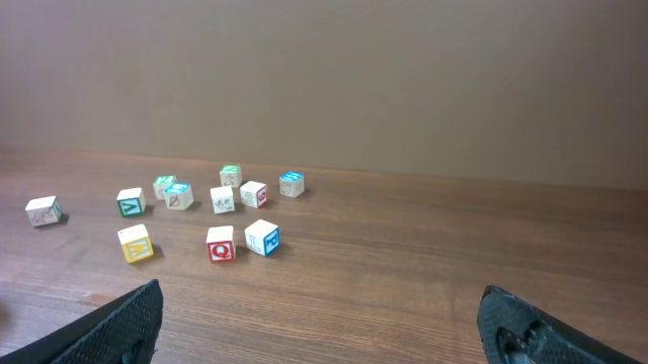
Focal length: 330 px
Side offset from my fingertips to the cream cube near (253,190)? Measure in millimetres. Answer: 103 millimetres left
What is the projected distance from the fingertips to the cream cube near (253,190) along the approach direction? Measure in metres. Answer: roughly 0.366 metres
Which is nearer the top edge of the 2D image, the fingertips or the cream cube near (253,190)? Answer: the cream cube near (253,190)
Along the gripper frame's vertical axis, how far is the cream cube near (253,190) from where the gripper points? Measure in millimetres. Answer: 145 millimetres down
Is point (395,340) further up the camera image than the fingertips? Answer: no
